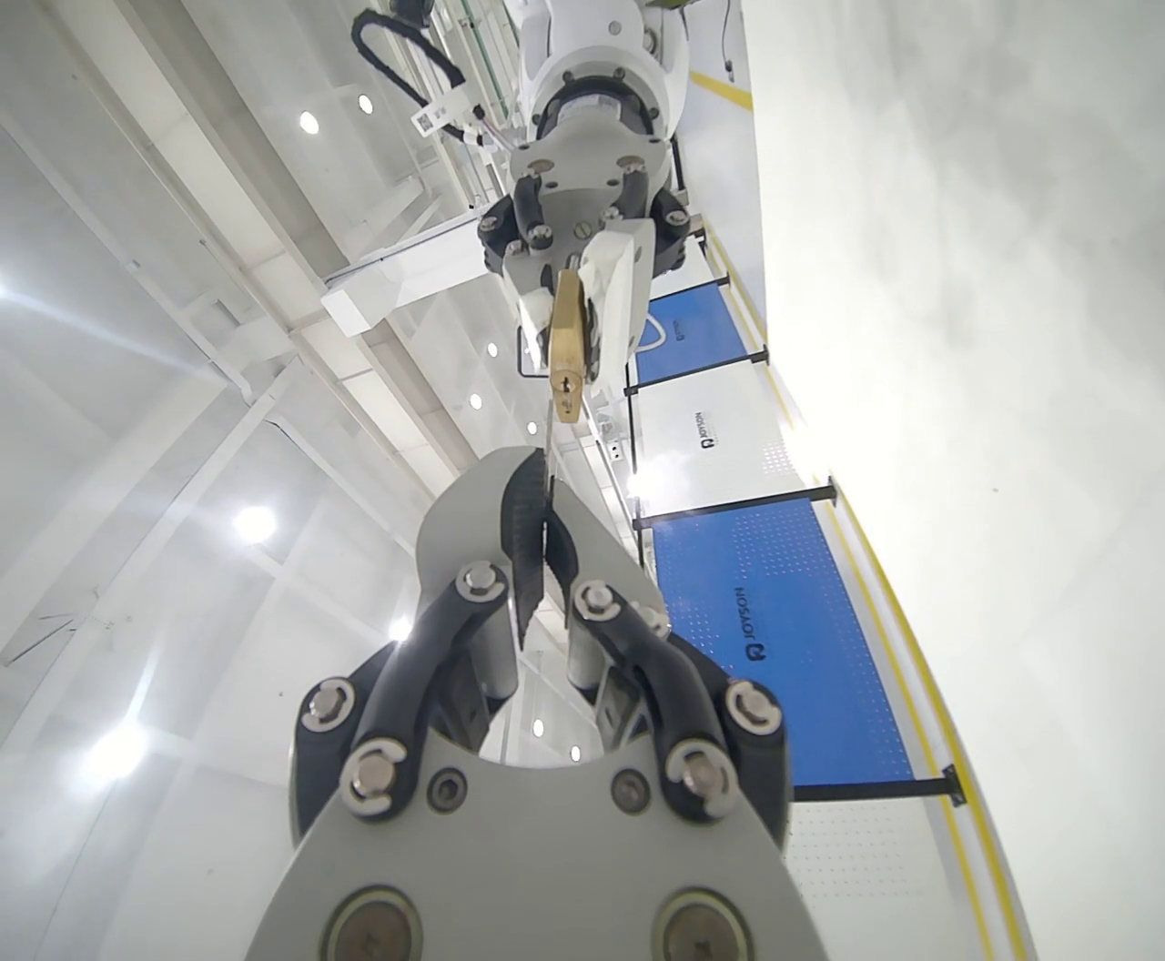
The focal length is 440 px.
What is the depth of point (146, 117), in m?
2.367
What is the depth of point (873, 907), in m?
1.334
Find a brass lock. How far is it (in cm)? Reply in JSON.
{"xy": [566, 345], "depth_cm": 14.5}
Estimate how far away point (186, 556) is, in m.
2.351
